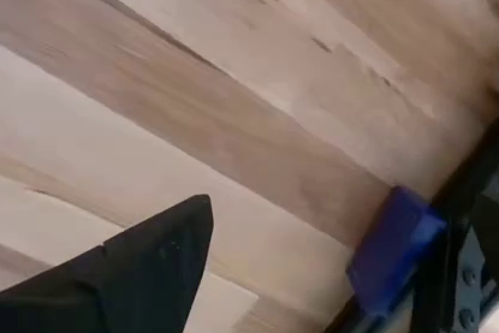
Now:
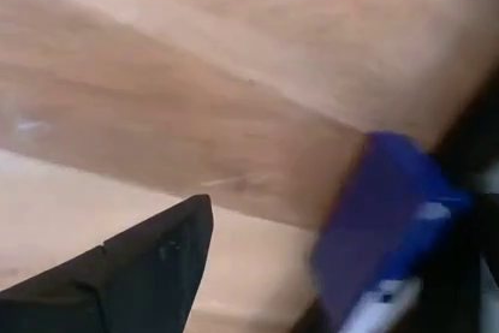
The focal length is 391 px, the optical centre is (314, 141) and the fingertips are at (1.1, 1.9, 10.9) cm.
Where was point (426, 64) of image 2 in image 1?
[426, 150]
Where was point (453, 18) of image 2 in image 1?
[441, 128]
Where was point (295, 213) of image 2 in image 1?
[345, 233]
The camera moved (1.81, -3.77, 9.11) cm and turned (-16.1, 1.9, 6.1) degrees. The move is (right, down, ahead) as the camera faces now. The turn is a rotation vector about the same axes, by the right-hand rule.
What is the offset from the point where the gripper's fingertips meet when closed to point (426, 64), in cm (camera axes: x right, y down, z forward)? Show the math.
In image 1: (426, 150)
Lens distortion: small
Corrected for the turn = (426, 150) rotated by (16.1, -1.9, -6.1) degrees = (410, 27)
Shift in y = 27 - 64 = -37 px
Pixels from centre = 27 - 141 = -114 px
Depth = (focal length * move down - pixels from centre * move ahead) / shift = (391 * (-3.77) - (-114) * 9.11) / (-37) = (-1474.07 - (-1038.54)) / (-37) = -435.53 / (-37) = 11.8 cm
Right of the camera = (x - centre x) * depth / focal length = (426 - 314) * 11.8 / 391 = 3.4 cm
Down from the camera = (y - centre y) * depth / focal length = (64 - 141) * 11.8 / 391 = -2.3 cm
Offset = (right, down, depth) - fingertips = (3.4, -2.3, 11.8) - (1.1, 1.9, 10.9) = (2.3, -4.2, 0.9) cm
Between the fingers? no
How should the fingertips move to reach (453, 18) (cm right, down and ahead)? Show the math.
In image 1: (441, 128)
Lens distortion: small
Corrected for the turn = (441, 128) rotated by (16.1, -1.9, -6.1) degrees = (425, 1)
Shift in x = 425 - 453 = -28 px
Pixels from centre = 425 - 314 = 111 px
Depth = (focal length * move right - pixels from centre * move ahead) / shift = (391 * 1.81 - 111 * 9.11) / (-28) = (707.71 - 1011.21) / (-28) = -303.5 / (-28) = 10.8 cm
Right of the camera = (x - centre x) * depth / focal length = (453 - 314) * 10.8 / 391 = 3.8 cm
Down from the camera = (y - centre y) * depth / focal length = (18 - 141) * 10.8 / 391 = -3.4 cm
Offset = (right, down, depth) - fingertips = (3.8, -3.4, 10.8) - (1.1, 1.9, 10.9) = (2.7, -5.3, -0.1) cm
Between the fingers? no
